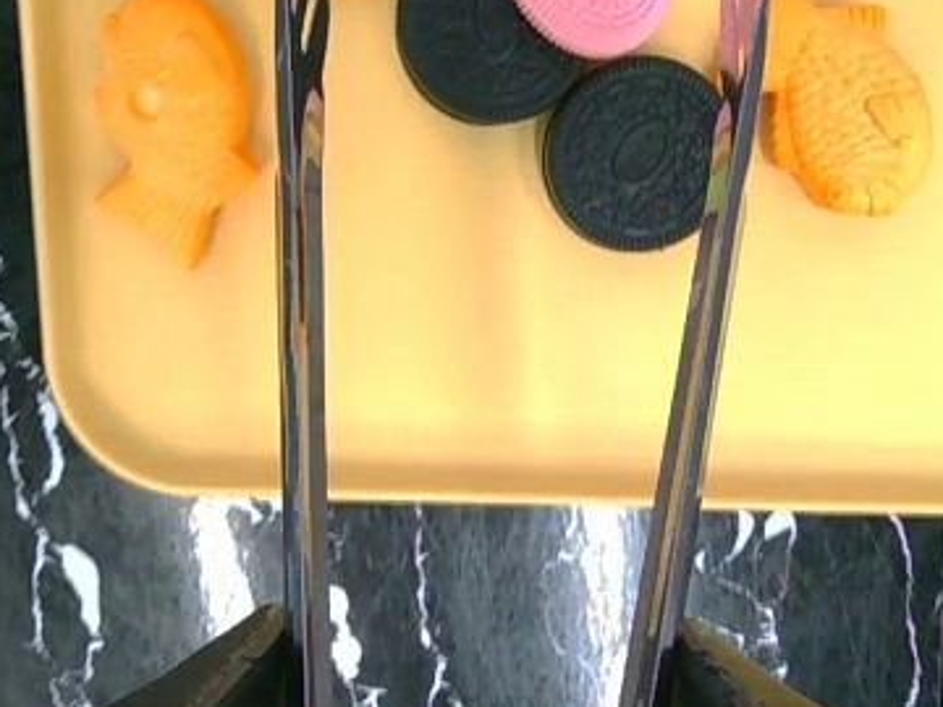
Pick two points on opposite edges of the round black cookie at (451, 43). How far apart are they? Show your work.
True size: about 2.9 cm
Opposite edges: (408, 68), (514, 7)
Apparent size = sqrt((514 - 408)^2 + (68 - 7)^2) = 122 px
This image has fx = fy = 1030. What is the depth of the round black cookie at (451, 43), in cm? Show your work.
Depth = focal length * true size / apparent size = 1030 * 2.9 / 122 = 24.5 cm
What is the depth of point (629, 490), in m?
0.273
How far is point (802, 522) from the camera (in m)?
0.289
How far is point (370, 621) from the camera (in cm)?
29.0
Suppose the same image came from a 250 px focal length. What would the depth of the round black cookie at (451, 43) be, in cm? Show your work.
Depth = focal length * true size / apparent size = 250 * 2.9 / 122 = 5.9 cm
